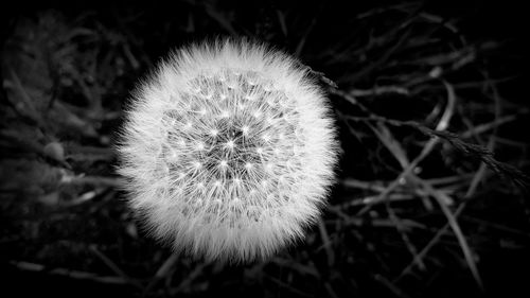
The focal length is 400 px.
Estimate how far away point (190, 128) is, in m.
0.08
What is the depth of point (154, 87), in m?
0.09
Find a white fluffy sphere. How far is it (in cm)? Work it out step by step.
Location: (229, 151)
Edges: (227, 40), (229, 259)
Size in pixels = √((229 - 227)² + (259 - 40)²) = 219 px
Actual size ≈ 4.5 cm
Depth = focal length × actual size / size in pixels = 400 × 4.5 / 219 = 8.2 cm
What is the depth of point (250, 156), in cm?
8.1
